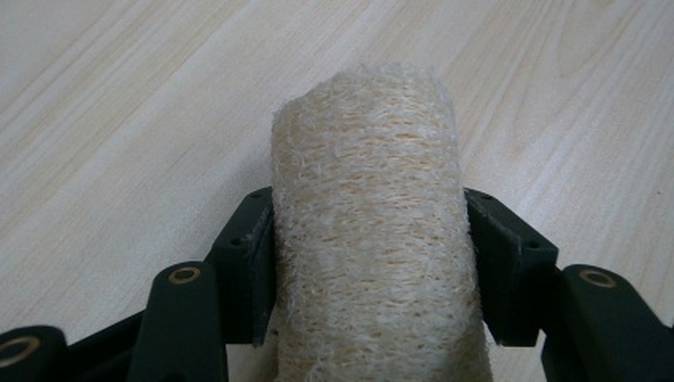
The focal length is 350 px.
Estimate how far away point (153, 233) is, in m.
0.112
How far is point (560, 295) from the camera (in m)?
0.065
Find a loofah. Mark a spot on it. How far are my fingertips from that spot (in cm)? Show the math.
Where the fingertips would meet: pixel (366, 214), depth ≈ 11.4 cm
Loofah: pixel (380, 296), depth ≈ 5.9 cm
Ahead = object depth − fingertip depth = 5.9 − 11.4 = -5.5 cm
Right of the fingertips ≈ -0.2 cm
Down from the fingertips ≈ 1.1 cm
Total distance = √(ahead² + right² + down²) = √((-5.5)² + (-0.2)² + 1.1²) = 5.6 cm
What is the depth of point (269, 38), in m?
0.133
